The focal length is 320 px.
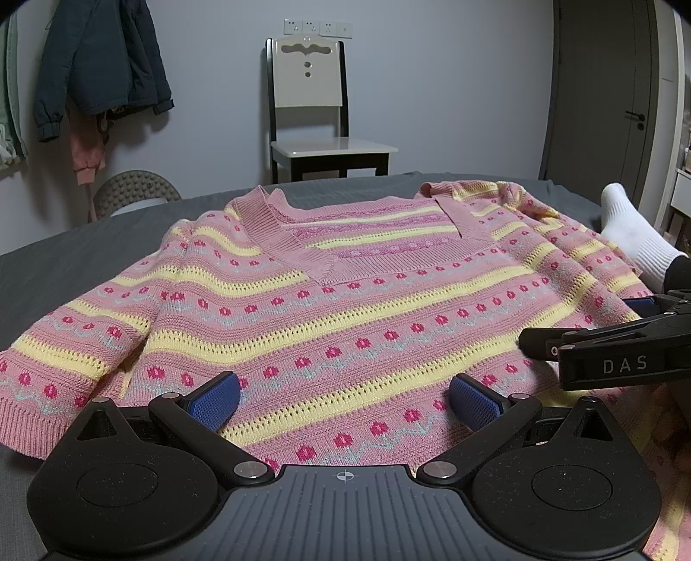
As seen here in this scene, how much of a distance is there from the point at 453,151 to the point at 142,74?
1740 mm

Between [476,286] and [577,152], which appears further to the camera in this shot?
[577,152]

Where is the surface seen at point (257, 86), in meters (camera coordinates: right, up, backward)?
(-0.390, 0.994, -1.215)

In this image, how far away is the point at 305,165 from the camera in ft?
3.40

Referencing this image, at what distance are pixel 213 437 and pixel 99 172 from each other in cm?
165.2

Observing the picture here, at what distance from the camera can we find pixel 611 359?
0.301ft

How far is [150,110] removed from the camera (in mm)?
1077

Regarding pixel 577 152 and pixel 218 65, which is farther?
pixel 577 152

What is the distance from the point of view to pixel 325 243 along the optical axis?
249mm

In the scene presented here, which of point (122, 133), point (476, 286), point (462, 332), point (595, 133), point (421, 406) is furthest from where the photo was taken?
point (595, 133)

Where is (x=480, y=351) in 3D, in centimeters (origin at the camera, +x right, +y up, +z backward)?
(7.3, -2.5, -16.0)

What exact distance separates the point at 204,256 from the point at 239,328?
2.38 inches

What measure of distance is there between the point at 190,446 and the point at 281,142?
141.1 cm

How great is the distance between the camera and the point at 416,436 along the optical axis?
0.12 m

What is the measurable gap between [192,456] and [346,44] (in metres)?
1.74

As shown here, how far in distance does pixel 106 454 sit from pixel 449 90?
2.08 m

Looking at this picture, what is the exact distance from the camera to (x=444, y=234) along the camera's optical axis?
0.900ft

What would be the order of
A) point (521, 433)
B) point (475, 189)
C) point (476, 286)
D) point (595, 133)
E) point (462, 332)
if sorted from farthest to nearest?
point (595, 133) → point (475, 189) → point (476, 286) → point (462, 332) → point (521, 433)

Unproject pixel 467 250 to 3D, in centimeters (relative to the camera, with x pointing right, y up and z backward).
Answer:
(10.2, 4.3, -24.9)

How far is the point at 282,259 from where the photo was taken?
0.23 meters

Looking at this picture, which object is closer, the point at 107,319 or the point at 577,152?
the point at 107,319

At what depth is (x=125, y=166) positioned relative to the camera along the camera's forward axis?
116.8cm

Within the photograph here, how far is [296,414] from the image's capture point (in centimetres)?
13.0
